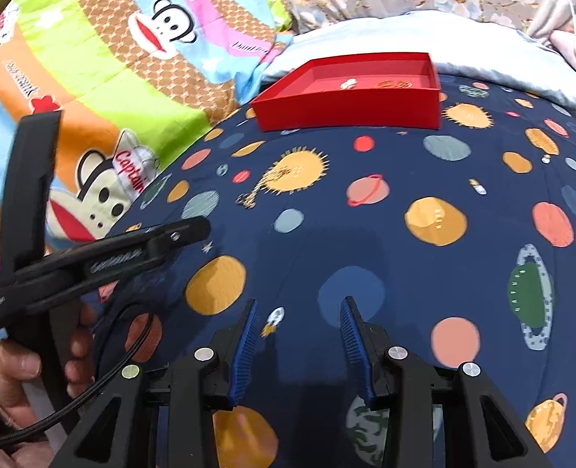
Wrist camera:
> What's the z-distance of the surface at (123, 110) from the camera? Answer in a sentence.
The image puts the surface at (123, 110) at a depth of 0.337 m.
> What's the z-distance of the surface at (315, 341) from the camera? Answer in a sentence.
The image puts the surface at (315, 341) at a depth of 0.139 m.
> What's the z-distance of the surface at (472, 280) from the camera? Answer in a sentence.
The image puts the surface at (472, 280) at a depth of 0.126 m.
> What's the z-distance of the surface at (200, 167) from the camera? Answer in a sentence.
The image puts the surface at (200, 167) at a depth of 0.338 m.
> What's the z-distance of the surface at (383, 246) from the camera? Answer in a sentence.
The image puts the surface at (383, 246) at a depth of 0.166 m.
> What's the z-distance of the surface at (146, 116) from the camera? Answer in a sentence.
The image puts the surface at (146, 116) at a depth of 0.364 m.
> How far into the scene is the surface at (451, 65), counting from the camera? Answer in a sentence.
The z-distance from the camera to the surface at (451, 65) is 0.316 m.
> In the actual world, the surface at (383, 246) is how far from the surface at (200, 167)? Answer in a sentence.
The surface at (200, 167) lies at a distance from the surface at (383, 246) of about 0.277 m.
